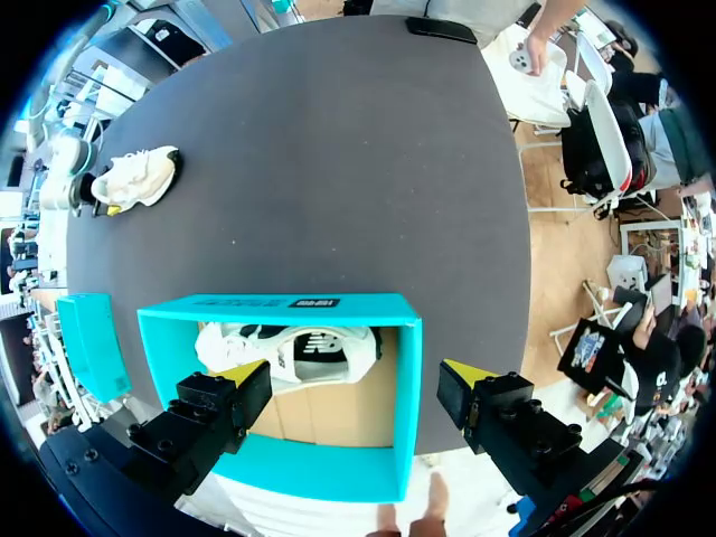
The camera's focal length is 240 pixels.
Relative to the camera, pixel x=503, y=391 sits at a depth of 6.5 centimeters.
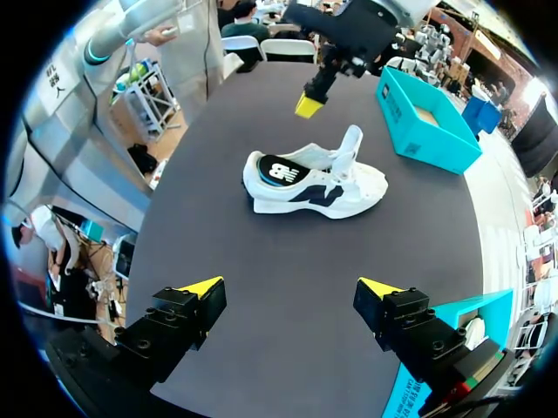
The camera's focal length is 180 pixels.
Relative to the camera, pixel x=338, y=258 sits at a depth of 33.6 centimeters.
